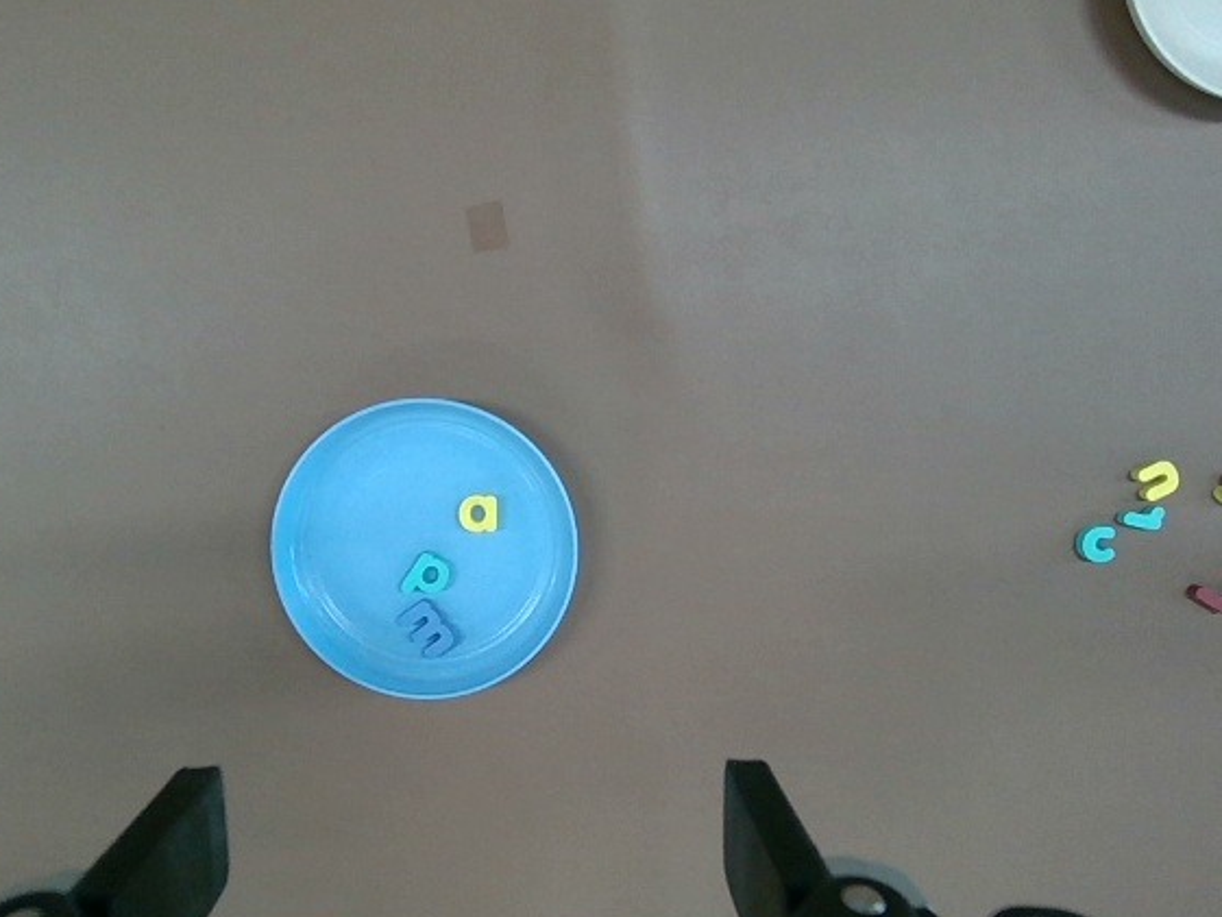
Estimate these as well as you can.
Question: Looking at the blue plate, how wide is it (millimetres)? Just the number.
Answer: 196

Question: Tell me the distance between the camera and the blue plate. Measure in millimetres. Just the number.
Answer: 565

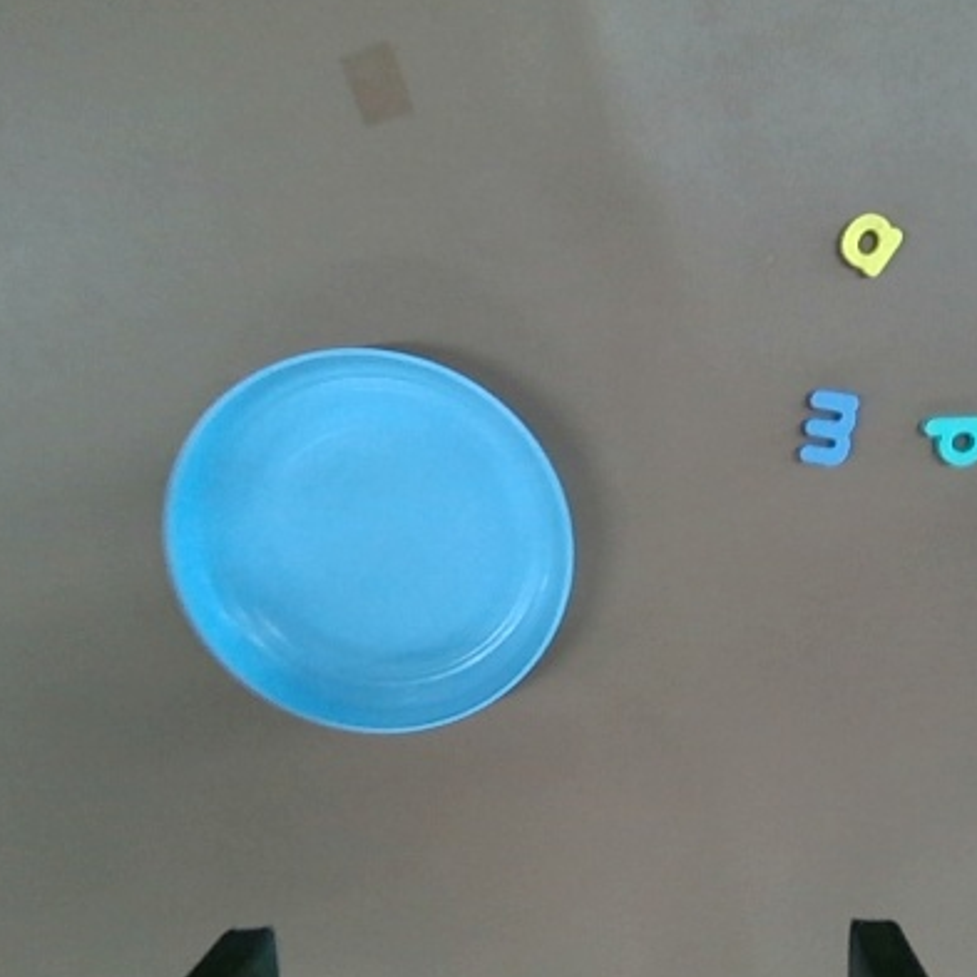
Question: Tell me the distance between the camera and the blue plate. Measure in millimetres. Just the number.
Answer: 487

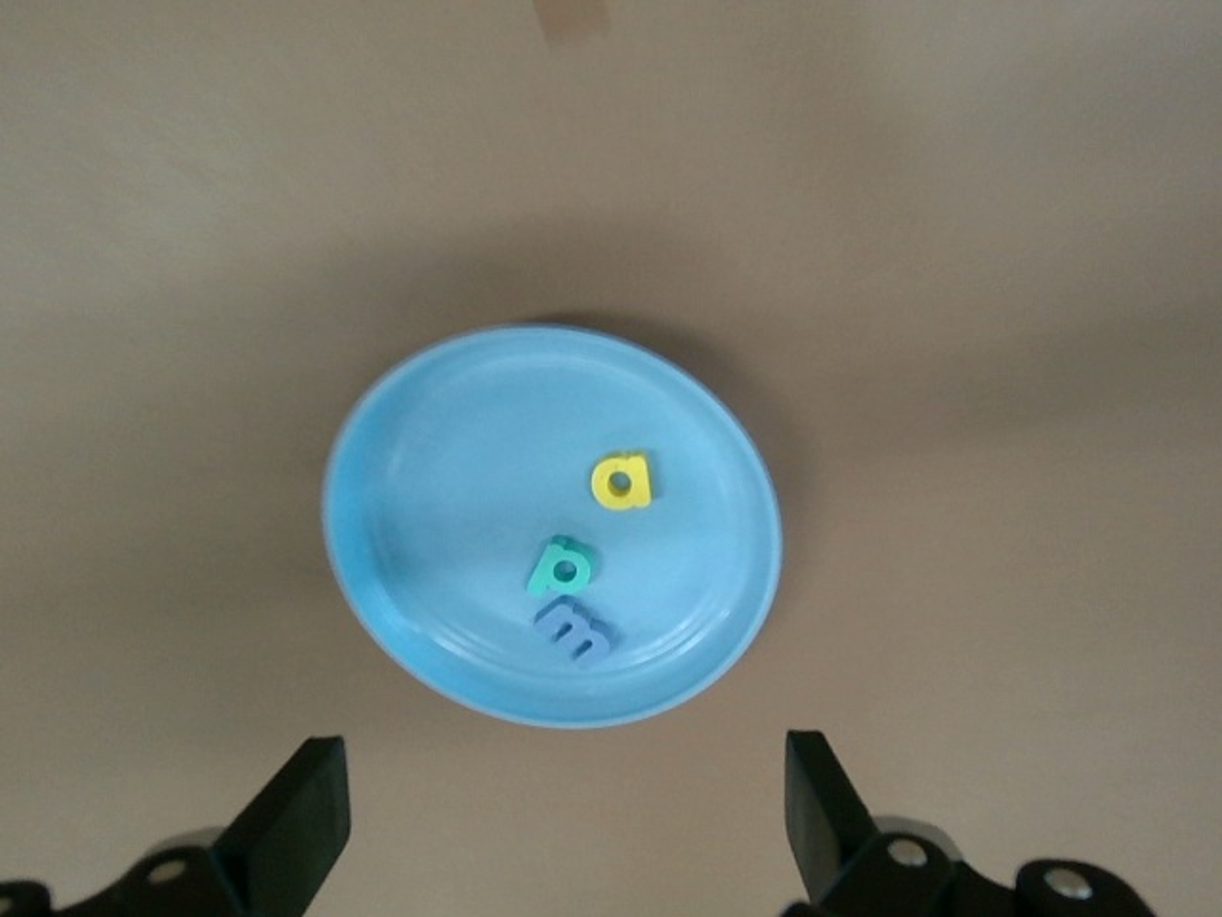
Question: Tell me the distance between the camera and the blue plate. Measure in millimetres. Just the number.
Answer: 326

